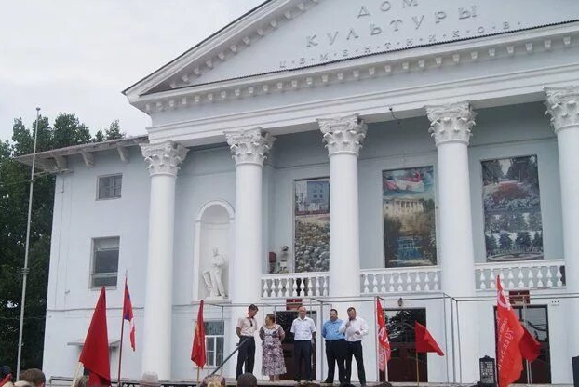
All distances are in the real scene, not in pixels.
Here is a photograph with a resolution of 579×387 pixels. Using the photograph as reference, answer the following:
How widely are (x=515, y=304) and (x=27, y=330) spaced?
1362 inches

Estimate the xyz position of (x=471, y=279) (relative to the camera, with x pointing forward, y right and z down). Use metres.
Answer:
(20.72, 4.89, 2.33)

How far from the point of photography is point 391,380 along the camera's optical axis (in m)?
21.8

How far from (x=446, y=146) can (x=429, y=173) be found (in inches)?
92.3

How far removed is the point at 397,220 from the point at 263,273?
4616 millimetres

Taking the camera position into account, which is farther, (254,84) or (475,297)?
(254,84)

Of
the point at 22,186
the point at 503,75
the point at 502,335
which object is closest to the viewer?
the point at 502,335

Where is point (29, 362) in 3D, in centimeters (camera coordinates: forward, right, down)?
(4768, -1689, 1098)

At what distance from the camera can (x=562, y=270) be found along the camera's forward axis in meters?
20.9

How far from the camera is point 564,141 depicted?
2076 cm

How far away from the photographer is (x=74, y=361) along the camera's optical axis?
27.2 meters

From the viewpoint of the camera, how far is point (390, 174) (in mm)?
24560

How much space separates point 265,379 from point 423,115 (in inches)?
369

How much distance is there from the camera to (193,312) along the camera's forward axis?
2536 centimetres

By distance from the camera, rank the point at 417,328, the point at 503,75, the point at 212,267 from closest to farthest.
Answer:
the point at 417,328 → the point at 503,75 → the point at 212,267

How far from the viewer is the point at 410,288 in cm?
2234

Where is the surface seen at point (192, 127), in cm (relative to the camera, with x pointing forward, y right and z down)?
(2540, -329, -222)

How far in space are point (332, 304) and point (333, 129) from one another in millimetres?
5341

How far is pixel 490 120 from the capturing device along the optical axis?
928 inches

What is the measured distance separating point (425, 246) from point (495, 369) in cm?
708

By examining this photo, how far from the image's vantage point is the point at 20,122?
2040 inches

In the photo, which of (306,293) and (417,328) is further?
(306,293)

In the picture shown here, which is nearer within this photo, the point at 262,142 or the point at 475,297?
the point at 475,297
